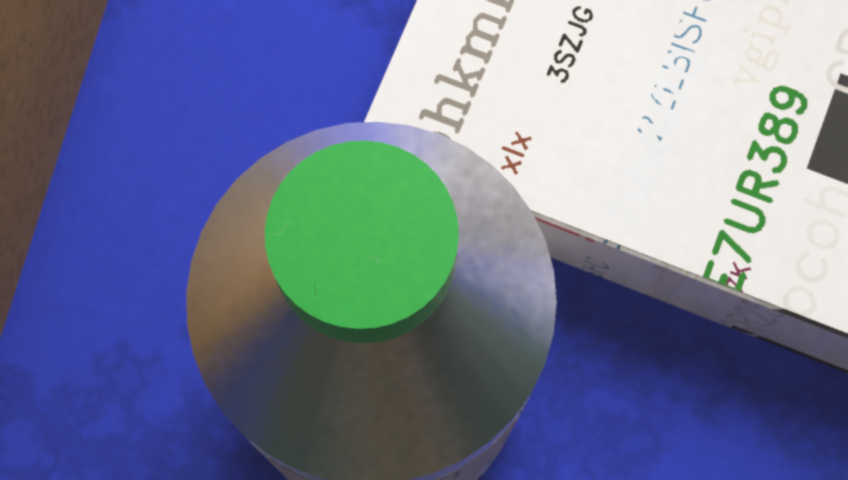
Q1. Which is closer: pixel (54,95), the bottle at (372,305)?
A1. The bottle at (372,305).

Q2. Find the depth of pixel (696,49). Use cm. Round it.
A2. 37 cm.

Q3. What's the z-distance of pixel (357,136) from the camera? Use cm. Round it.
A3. 27 cm.

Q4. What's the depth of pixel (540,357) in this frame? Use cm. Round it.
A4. 27 cm.

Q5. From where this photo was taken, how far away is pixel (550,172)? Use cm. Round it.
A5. 36 cm.

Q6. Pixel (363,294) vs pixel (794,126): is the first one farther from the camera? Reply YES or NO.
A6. NO.

